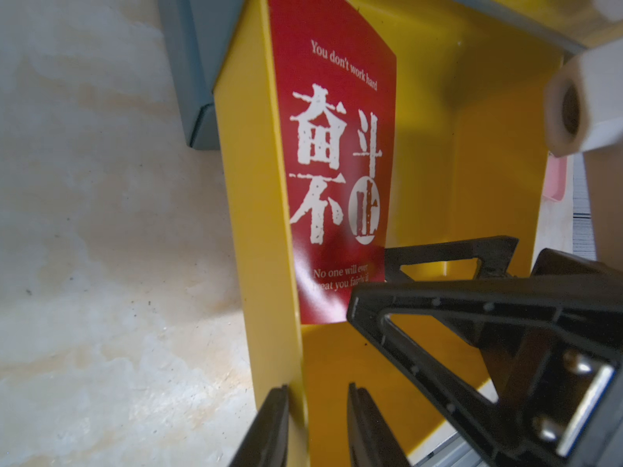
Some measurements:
4.5 centimeters: is pixel (486, 412) farther than that from the camera?
Answer:
Yes.
5.3 centimeters: is pixel (4, 201) farther than that from the camera?
Answer:
Yes.
8 centimeters: is pixel (154, 166) farther than that from the camera?
Answer:
Yes.
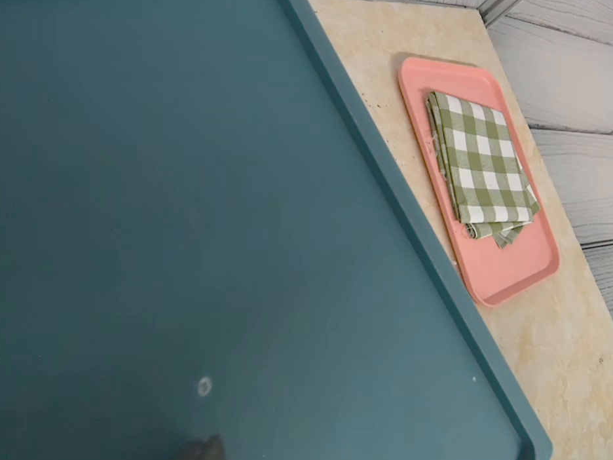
10 centimeters: is pixel (239, 85) farther than that from the camera?
Answer:
Yes.
5 centimeters: is pixel (199, 243) farther than that from the camera?
Answer:
Yes.
44 centimeters: is pixel (525, 191) farther than that from the camera?
Answer:
Yes.
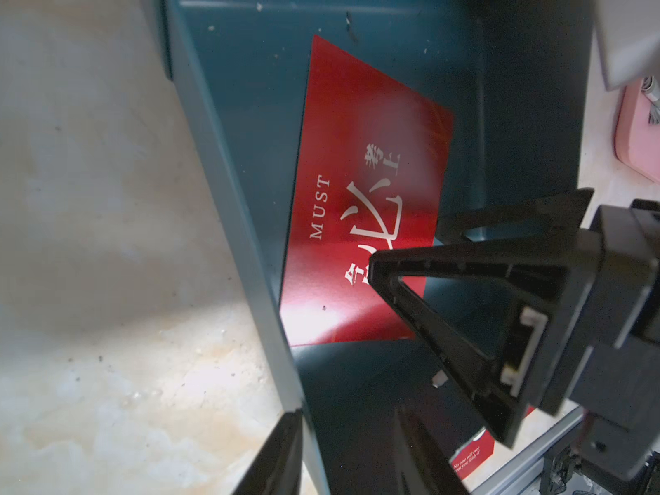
20 centimeters: is pixel (190, 433) farther than that from the camera?
Answer:
No.
4 centimeters: is pixel (269, 462) farther than that from the camera?
Answer:
Yes.
3 centimeters: is pixel (653, 347) farther than that from the camera?
Answer:
Yes.
